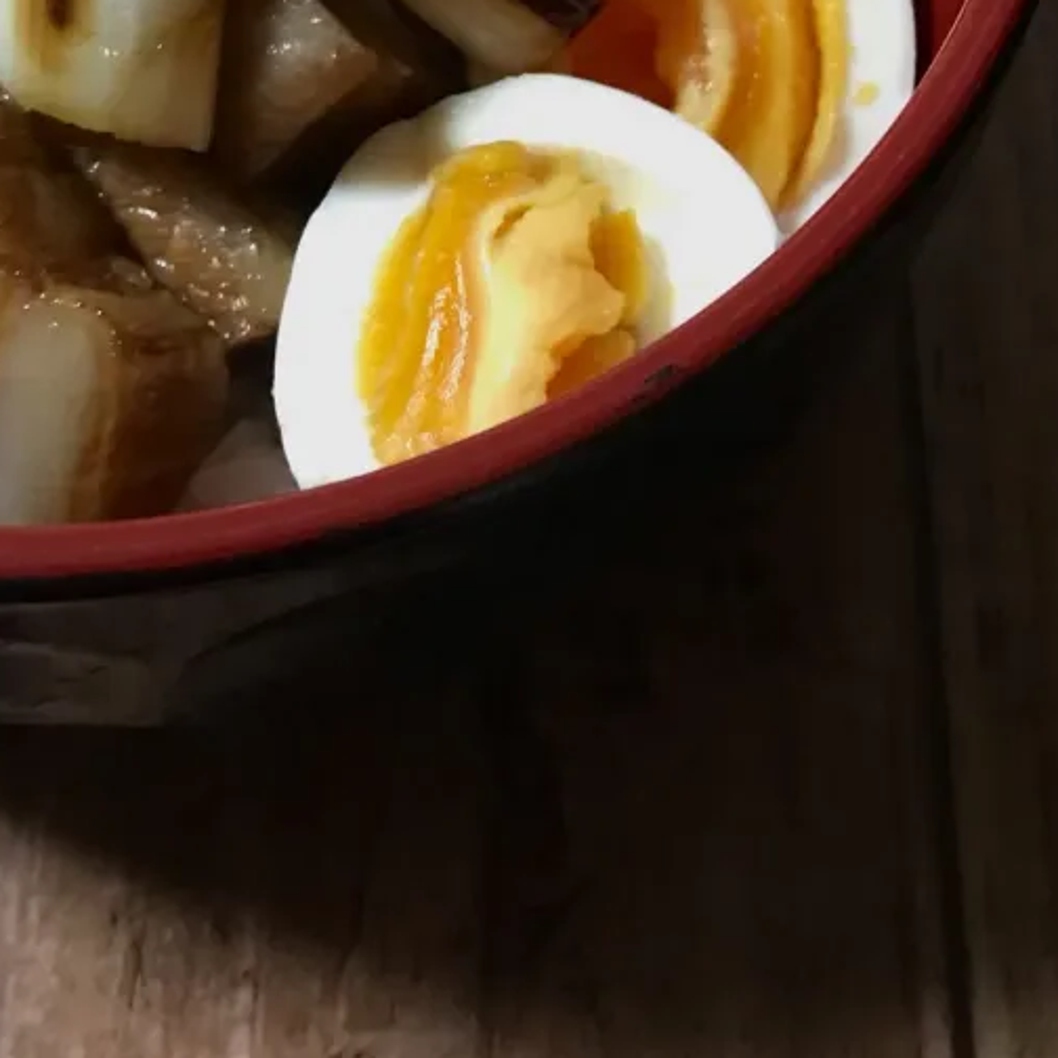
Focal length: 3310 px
How far does the egg yolk at 729,32 lie from the point of view of this shot in mm? Number only.
318

Checking: how far is the halved boiled egg at 498,267 from my camera right now in mm? Number only.
293

depth from camera for the egg white at 397,179
(in mm) Number only.
304

Estimate the real-world distance between the egg white at 397,179 and the halved boiled egg at 498,267. (in mm) Number only.
17

Find the distance between the spot at pixel 112,364 and the egg yolk at 729,32. (in mm) Number only.
75

In this picture, how far from the camera is the spot at pixel 76,446 in mm? Number only.
277

